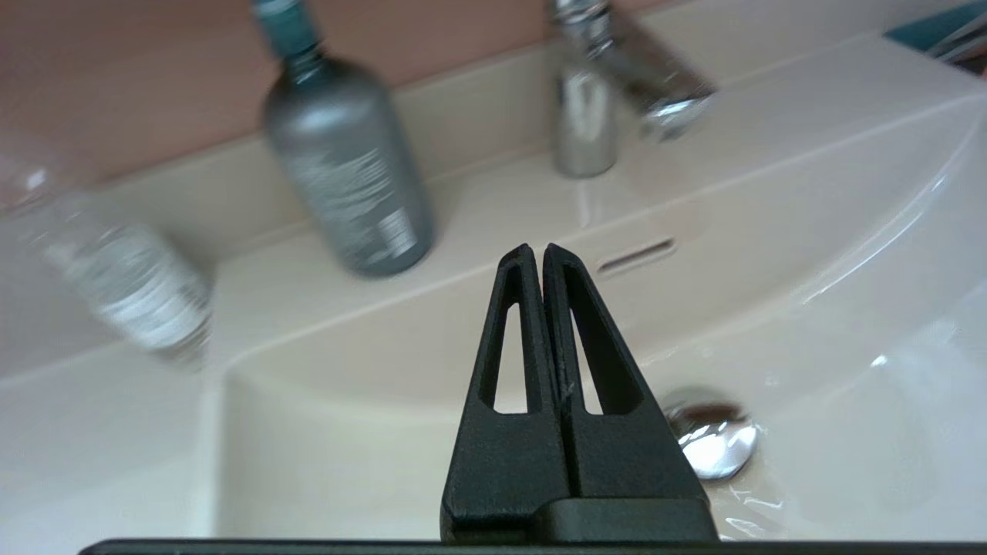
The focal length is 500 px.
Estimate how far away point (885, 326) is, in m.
0.372
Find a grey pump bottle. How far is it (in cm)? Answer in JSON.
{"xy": [334, 132], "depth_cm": 27.5}
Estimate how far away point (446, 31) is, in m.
0.364
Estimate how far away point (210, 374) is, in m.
0.349
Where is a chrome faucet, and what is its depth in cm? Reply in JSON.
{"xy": [663, 85], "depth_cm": 23.9}
